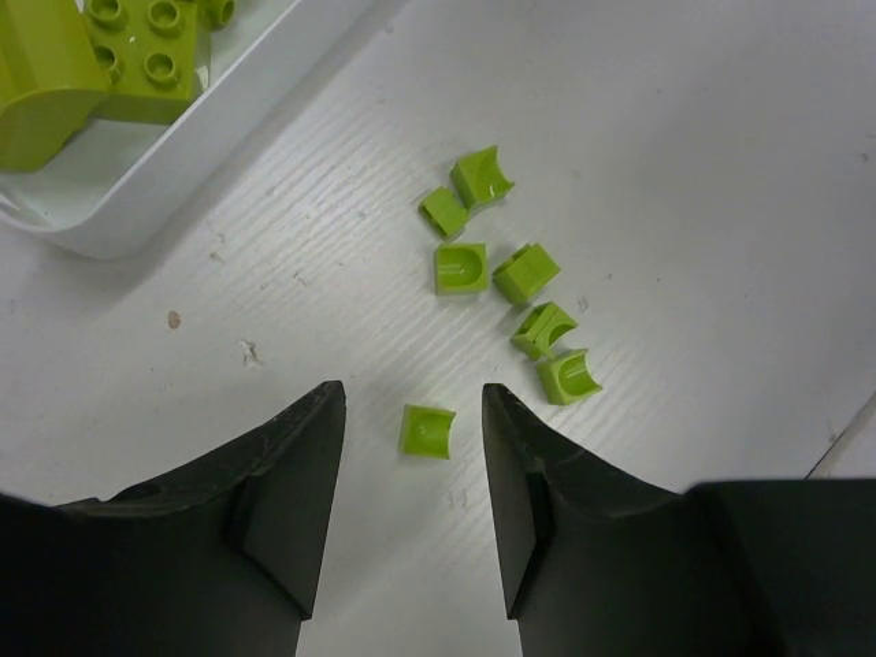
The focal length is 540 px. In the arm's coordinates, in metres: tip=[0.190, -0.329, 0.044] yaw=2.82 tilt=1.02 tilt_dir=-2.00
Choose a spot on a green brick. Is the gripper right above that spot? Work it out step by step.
Green brick: pixel (522, 277)
Going straight down, the gripper lands at: (406, 396)
Offset right in the picture ≈ 0.038 m
Offset up in the picture ≈ 0.040 m
Picture right, in the arm's axes = (cos(yaw), sin(yaw)) = (cos(2.82), sin(2.82)) = (-0.949, 0.316)
Picture up, in the arm's axes = (-sin(yaw), cos(yaw)) = (-0.316, -0.949)
Move = offset right × picture right + offset up × picture up = 0.038 × (-0.949, 0.316) + 0.040 × (-0.316, -0.949) = (-0.049, -0.026) m
Target = tip + move = (0.190, -0.329) + (-0.049, -0.026) = (0.141, -0.355) m
Distance to move = √((-0.049)² + (-0.026)²) = 0.055 m
Lined up (within 0.02 m)? 0.055 ≥ 0.02, so no
